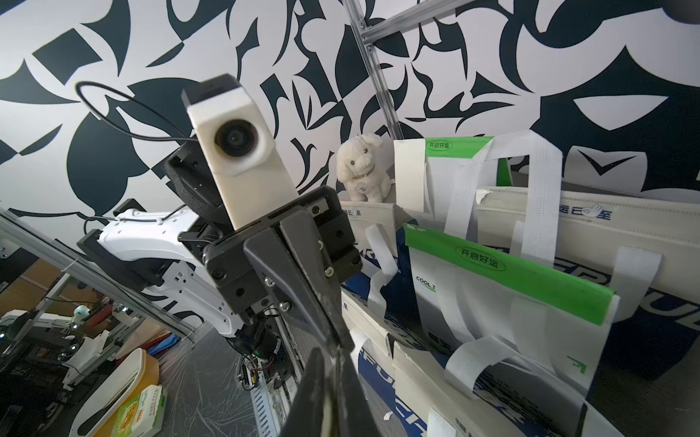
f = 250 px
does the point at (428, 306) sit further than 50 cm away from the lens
no

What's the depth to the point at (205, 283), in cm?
It's 49.0 cm away.

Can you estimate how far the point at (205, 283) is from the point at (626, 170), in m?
Somewhere around 0.846 m.

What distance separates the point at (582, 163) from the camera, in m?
Roughly 0.526 m.

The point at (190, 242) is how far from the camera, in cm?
Around 29.5 cm.

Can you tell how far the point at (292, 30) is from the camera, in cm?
That's 70.7 cm.

